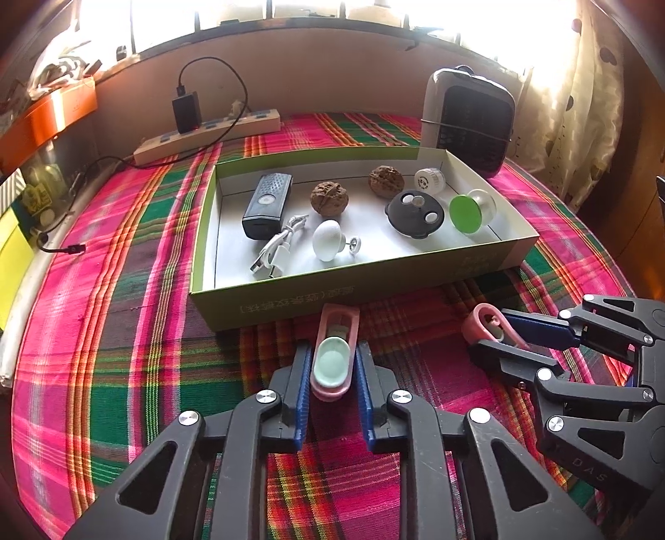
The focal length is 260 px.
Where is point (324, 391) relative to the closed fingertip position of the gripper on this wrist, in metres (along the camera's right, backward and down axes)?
(-0.003, 0.026, 0.013)

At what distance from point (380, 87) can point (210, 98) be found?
345 millimetres

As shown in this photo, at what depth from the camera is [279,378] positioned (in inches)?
3.67

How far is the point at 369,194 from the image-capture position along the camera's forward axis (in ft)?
0.731

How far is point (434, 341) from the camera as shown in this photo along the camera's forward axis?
0.135 meters

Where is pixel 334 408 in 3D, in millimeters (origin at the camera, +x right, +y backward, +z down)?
(1, -111, 60)

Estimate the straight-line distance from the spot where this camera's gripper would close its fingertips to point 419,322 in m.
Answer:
0.054

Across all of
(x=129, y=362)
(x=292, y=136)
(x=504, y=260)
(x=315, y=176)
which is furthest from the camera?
(x=292, y=136)

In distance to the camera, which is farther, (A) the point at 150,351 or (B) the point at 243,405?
(A) the point at 150,351

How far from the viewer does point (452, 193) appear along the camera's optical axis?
238mm

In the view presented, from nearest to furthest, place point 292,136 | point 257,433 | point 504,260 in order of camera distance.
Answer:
point 257,433
point 504,260
point 292,136

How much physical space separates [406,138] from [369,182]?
0.722ft

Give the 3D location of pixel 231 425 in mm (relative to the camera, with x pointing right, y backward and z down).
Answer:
(-30, -63, 42)

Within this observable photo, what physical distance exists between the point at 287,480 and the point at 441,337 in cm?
11.2

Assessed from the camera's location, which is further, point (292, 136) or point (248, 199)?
point (292, 136)

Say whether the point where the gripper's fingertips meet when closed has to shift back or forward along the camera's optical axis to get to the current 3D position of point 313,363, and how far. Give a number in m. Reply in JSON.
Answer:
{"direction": "back", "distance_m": 0.021}

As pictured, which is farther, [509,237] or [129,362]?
[509,237]

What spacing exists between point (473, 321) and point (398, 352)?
0.149 feet

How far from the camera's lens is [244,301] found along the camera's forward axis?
11.8 cm

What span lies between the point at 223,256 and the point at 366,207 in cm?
12.2

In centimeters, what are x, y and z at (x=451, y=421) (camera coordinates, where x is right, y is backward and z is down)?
(3.9, -6.8, 4.5)

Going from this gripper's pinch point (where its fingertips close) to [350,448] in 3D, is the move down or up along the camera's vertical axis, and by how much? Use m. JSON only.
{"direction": "down", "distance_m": 0.041}

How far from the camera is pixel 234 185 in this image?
8.34 inches

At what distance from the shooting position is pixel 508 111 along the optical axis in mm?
195

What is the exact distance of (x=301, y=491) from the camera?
8.5 cm

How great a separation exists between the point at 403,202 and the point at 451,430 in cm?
16.7

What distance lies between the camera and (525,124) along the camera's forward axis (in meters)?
0.478
